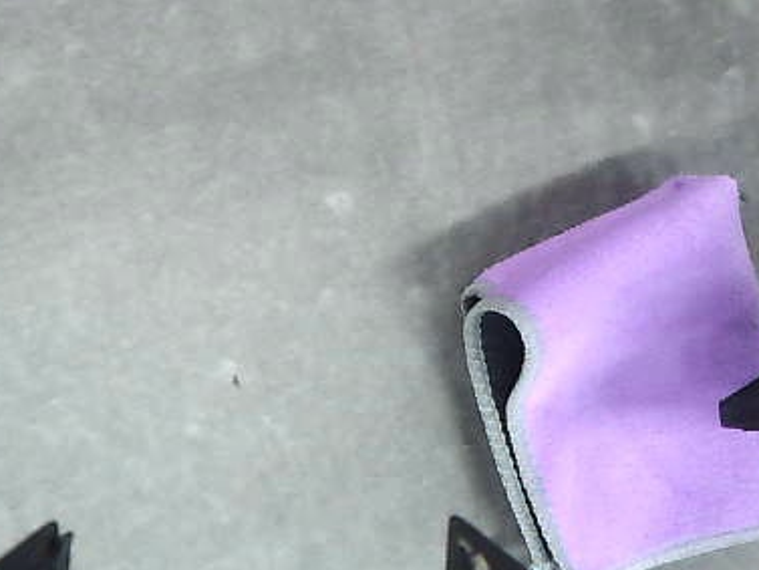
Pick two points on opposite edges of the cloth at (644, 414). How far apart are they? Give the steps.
True size ~ 12.9 cm
Edges: (584, 223), (689, 554)
Size in the image = sqrt((689 - 584)**2 + (554 - 223)**2) = 347 px
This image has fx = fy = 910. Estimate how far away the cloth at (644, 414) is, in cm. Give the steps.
Depth = focal length * true size / size in the image = 910 * 12.9 / 347 = 33.8 cm
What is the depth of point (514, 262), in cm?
32.0
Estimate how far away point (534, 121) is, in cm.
33.5
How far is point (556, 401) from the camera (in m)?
0.326
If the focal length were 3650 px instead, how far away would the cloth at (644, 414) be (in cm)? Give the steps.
Depth = focal length * true size / size in the image = 3650 * 12.9 / 347 = 135.7 cm
